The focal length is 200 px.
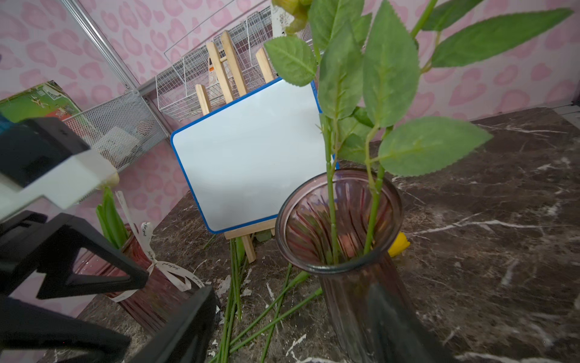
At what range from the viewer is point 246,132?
0.364m

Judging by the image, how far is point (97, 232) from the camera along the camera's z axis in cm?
18.3

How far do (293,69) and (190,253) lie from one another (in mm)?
543

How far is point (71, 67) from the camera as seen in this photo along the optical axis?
641mm

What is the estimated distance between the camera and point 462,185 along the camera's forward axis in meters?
0.371

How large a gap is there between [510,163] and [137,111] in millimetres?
1002

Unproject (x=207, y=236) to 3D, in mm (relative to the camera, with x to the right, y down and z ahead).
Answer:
(-233, 147, 587)

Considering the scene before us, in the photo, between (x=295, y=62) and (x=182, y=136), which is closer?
(x=295, y=62)

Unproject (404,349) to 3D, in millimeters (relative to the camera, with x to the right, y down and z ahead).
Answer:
(36, 48, 62)

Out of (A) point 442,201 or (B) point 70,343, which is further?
(A) point 442,201

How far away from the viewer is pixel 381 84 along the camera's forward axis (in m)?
0.127

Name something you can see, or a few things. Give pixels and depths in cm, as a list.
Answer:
- ribboned vase [150,291]: 29.0 cm

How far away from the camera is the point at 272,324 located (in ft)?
1.068

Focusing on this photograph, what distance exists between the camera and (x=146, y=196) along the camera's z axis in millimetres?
796

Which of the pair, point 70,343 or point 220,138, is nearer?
point 70,343

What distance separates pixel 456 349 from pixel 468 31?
11.48 inches

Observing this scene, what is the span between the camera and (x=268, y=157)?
1.202 feet

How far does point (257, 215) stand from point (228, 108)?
19.4 cm
